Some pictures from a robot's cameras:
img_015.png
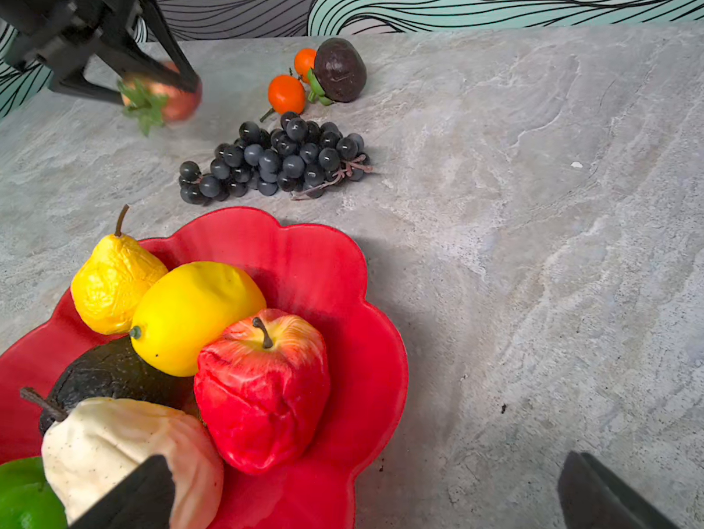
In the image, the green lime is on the left.
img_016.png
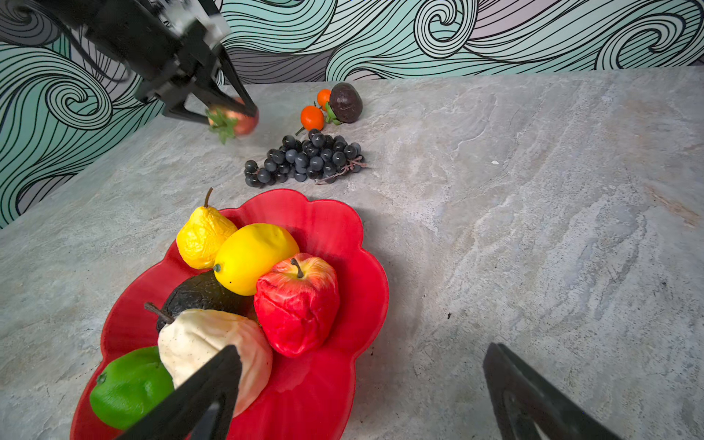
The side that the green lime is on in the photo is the left.
